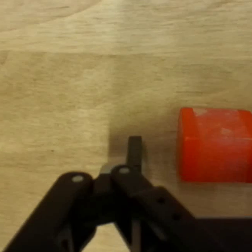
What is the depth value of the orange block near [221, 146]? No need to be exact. From the viewpoint of this photo, the orange block near [221, 146] is 133 millimetres away.
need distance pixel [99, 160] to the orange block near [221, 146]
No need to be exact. The Euclidean distance from pixel [99, 160] to the orange block near [221, 146] measures 80 millimetres.
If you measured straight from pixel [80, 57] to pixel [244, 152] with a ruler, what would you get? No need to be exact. The distance separating pixel [80, 57] and pixel [244, 152] is roughly 104 millimetres.
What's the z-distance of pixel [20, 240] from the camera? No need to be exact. Pixel [20, 240] appears at a camera distance of 84 millimetres.
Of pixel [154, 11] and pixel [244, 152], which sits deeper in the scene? Between pixel [154, 11] and pixel [244, 152], the more distant from the lens is pixel [154, 11].
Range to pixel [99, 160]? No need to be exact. Relative to the camera, pixel [99, 160] sits at a depth of 182 millimetres.
